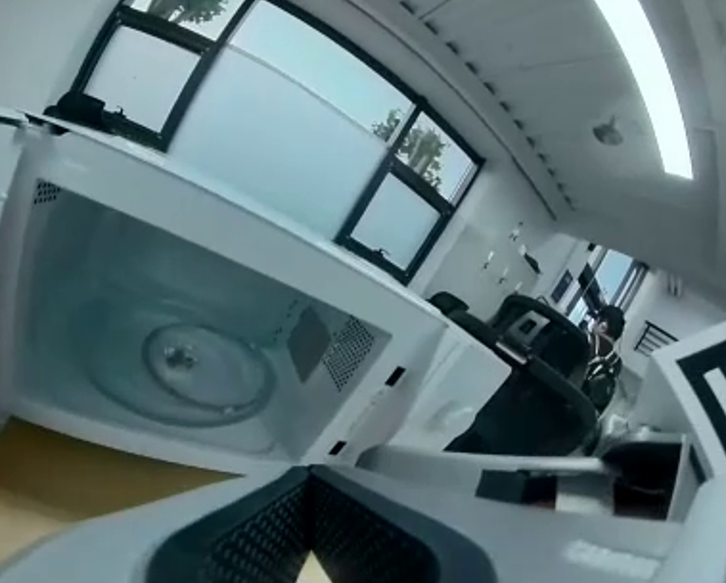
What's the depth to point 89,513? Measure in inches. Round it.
approximately 4 inches
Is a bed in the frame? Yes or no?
no
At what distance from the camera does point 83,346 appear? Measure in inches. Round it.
approximately 8 inches
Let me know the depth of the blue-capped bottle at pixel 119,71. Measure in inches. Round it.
not in frame
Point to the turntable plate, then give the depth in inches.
188,361, 12 inches
